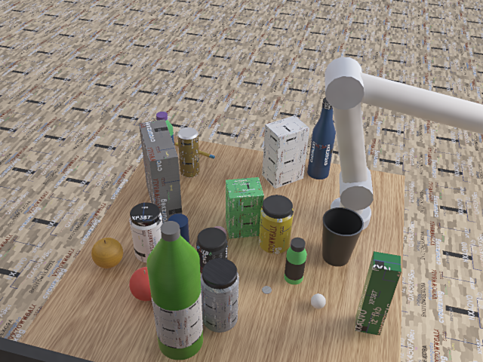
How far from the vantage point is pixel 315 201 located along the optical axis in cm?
132.5

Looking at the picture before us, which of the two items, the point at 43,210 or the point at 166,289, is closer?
the point at 166,289

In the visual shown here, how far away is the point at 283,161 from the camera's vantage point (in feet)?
4.302

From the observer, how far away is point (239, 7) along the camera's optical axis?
4189 millimetres

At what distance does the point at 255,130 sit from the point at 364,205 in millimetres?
1695

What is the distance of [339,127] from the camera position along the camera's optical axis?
1.086m

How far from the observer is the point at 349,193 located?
1173 millimetres

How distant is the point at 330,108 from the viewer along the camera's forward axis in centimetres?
126.6

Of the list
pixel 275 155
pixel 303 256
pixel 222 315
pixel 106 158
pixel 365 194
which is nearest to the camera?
pixel 222 315

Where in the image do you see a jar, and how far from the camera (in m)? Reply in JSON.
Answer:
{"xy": [219, 295], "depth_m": 0.938}

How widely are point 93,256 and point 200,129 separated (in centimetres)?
178.2

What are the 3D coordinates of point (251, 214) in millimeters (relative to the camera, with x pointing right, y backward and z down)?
(23, -1176, 77)

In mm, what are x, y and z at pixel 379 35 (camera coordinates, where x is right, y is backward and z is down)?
(1034, -3830, -1085)

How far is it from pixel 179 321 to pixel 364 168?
1.770 ft

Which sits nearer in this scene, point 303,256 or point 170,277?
point 170,277

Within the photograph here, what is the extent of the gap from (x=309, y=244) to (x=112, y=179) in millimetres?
1506

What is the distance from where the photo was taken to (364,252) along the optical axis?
1194 mm

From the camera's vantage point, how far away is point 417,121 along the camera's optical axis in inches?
115.93
